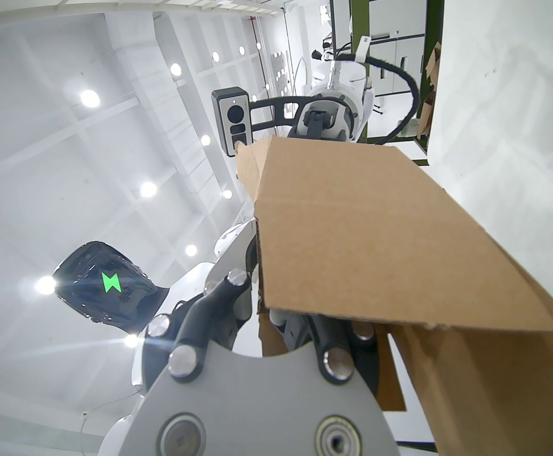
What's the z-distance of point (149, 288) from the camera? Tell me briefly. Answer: The depth of point (149, 288) is 0.52 meters.
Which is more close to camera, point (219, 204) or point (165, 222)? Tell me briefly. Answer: From the camera's viewpoint, the closer of point (219, 204) and point (165, 222) is point (165, 222).
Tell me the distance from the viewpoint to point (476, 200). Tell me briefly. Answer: The estimated depth of point (476, 200) from the camera is 0.32 meters.
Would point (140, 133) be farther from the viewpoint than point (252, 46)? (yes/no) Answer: No
